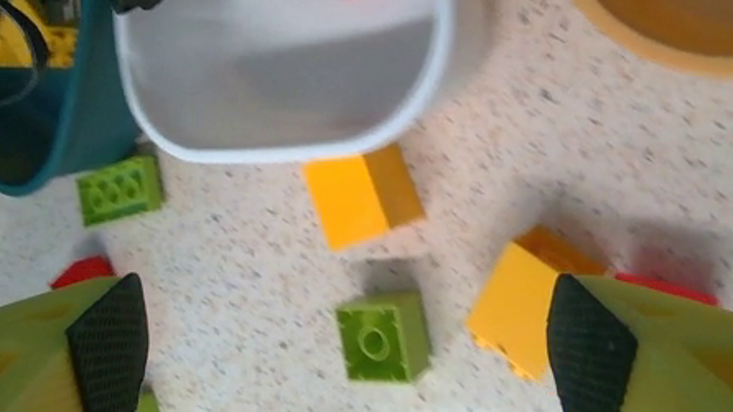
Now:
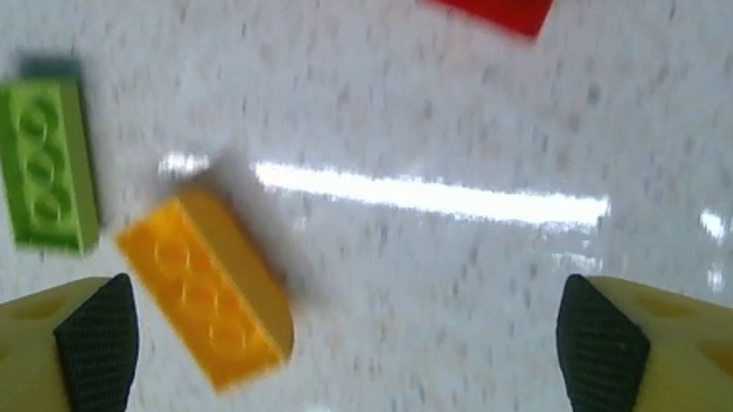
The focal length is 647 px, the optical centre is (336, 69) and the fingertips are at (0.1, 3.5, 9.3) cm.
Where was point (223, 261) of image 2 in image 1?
out of view
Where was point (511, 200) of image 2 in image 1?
out of view
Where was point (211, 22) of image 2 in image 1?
[445, 405]
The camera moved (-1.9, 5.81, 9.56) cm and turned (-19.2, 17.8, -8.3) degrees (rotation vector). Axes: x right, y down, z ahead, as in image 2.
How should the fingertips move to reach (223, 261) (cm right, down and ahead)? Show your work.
In image 1: out of view, so can't triangulate
Depth by eye ≈ 20.2 cm
Right of the camera = (x − centre x) × depth ÷ focal length = (223 − 336) × 20.2 ÷ 647 = -3.5 cm
Down from the camera = (y − centre y) × depth ÷ focal length = (261 − 69) × 20.2 ÷ 647 = 6.0 cm
Offset = (right, down, depth) − fingertips = (-3.5, 6.0, 20.2) − (0.1, 3.5, 9.3) = (-3.6, 2.5, 10.9) cm
Would closing now pinch that exact spot? no
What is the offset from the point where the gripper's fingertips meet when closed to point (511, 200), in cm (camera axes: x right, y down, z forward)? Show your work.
In image 1: out of view, so can't triangulate
Depth by eye ≈ 19.2 cm
Right of the camera = (x − centre x) × depth ÷ focal length = (511 − 336) × 19.2 ÷ 647 = 5.2 cm
Down from the camera = (y − centre y) × depth ÷ focal length = (200 − 69) × 19.2 ÷ 647 = 3.9 cm
Offset = (right, down, depth) − fingertips = (5.2, 3.9, 19.2) − (0.1, 3.5, 9.3) = (5.1, 0.4, 9.9) cm
Would closing now pinch that exact spot? no
